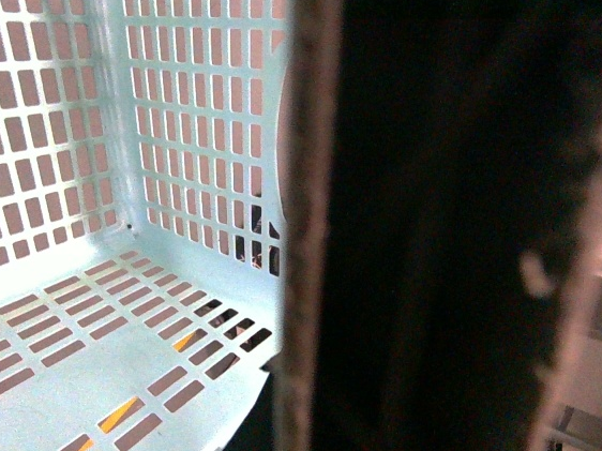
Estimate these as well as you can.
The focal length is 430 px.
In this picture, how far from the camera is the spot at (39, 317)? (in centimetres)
Around 27 cm.
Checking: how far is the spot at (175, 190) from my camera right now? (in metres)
Around 0.30 m.
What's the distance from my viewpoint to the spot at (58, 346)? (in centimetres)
Around 25 cm.
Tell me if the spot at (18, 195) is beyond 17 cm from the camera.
Yes.
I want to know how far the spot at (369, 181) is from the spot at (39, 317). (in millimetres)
Around 262 mm.
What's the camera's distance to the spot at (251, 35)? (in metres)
Around 0.24 m.
